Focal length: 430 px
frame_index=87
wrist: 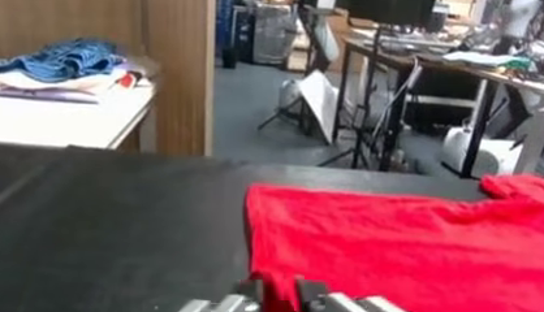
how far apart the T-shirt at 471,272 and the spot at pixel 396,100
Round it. 190 cm
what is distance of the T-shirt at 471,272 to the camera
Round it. Roughly 38 cm.
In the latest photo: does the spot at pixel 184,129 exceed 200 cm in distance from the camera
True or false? False.
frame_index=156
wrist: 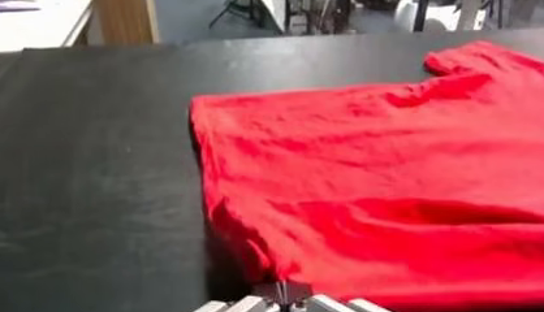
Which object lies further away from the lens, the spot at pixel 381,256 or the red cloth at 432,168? The red cloth at 432,168 is further.
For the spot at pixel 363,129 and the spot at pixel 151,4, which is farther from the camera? Farther: the spot at pixel 151,4
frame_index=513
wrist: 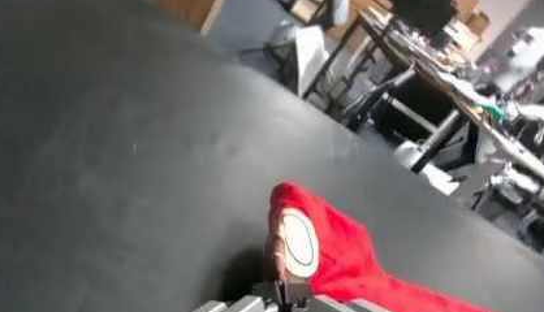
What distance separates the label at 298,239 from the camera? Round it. The label at 298,239 sits about 26 cm away.
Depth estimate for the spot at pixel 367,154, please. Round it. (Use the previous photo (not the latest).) 39 cm or so.
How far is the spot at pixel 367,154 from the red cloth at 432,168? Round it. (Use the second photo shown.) About 6 cm apart.
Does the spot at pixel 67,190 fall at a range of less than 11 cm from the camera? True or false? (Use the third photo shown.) False.
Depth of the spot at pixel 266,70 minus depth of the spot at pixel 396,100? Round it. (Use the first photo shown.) 354 cm farther.
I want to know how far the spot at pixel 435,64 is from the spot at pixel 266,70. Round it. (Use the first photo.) Around 386 cm.
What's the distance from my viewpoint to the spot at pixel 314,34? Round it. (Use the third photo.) The spot at pixel 314,34 sits about 327 cm away.
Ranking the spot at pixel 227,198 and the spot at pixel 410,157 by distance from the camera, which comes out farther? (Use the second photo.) The spot at pixel 410,157 is deeper.
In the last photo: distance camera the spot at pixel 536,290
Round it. The camera is 55 cm from the spot at pixel 536,290.
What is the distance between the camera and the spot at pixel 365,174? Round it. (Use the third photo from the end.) The depth is 58 cm.
